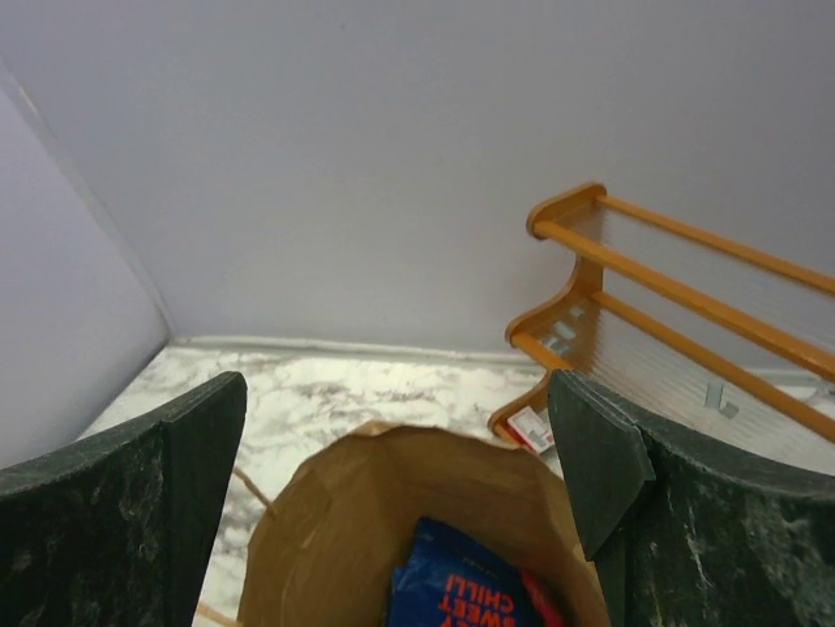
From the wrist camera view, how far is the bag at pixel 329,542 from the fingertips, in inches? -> Around 10.5 inches
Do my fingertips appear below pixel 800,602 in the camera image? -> No
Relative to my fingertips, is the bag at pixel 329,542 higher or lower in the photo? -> Lower
